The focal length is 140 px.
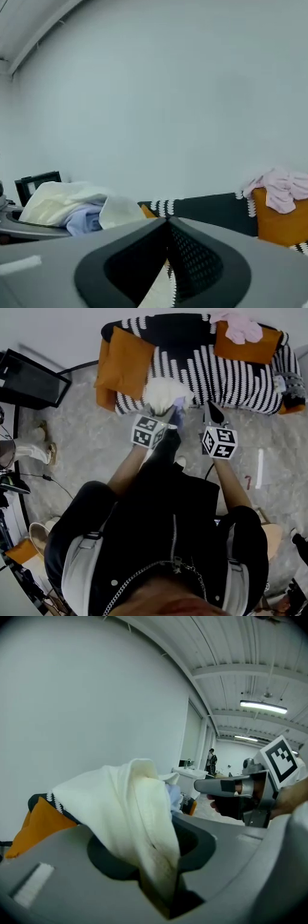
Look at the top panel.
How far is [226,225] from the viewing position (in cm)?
75.5

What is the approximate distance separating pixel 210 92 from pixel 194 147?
1.172 ft

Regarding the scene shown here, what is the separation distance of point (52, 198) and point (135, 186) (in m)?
0.954

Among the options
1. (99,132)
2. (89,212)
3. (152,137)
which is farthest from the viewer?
(99,132)

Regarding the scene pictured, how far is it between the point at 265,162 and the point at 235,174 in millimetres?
194

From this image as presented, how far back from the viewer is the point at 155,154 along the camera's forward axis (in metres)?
0.982

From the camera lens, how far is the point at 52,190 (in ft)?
0.508

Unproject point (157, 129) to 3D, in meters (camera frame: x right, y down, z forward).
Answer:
(0.024, -0.159, 0.956)

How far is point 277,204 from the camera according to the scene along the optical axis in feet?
1.690

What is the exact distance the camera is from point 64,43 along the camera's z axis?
4.170 ft

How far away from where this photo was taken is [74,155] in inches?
51.79

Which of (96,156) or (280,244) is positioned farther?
(96,156)

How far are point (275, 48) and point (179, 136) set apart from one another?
33.46 inches

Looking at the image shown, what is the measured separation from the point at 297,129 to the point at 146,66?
1.067 m

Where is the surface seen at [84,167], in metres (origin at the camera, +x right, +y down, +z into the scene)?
(-0.642, 0.122, 1.280)

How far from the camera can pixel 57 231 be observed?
0.132 metres

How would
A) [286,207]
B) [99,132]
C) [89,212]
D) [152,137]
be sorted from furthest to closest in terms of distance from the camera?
1. [99,132]
2. [152,137]
3. [286,207]
4. [89,212]

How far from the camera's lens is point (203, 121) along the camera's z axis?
0.832 m

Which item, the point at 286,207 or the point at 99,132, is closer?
the point at 286,207

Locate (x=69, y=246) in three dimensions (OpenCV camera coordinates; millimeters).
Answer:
(-47, 49, 66)

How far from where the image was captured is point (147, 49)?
36.13 inches

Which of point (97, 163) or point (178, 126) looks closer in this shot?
point (178, 126)

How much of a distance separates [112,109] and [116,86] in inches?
7.38
